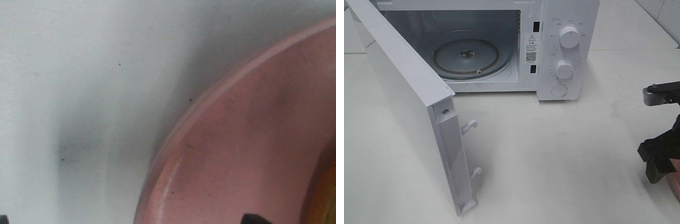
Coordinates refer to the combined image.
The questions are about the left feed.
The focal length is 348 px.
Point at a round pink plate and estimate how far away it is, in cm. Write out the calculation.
Location: (227, 182)
Opposite edges: (169, 137), (306, 198)
Apparent span = √((306 - 169)² + (198 - 137)²) = 150 px
Real span ≈ 7.3 cm
Depth = focal length × real span / apparent span = 348 × 7.3 / 150 = 16.9 cm
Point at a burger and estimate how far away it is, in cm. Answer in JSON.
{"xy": [326, 204], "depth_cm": 15.1}
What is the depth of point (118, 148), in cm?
16.5
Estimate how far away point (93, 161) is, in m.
0.166
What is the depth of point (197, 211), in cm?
17.1
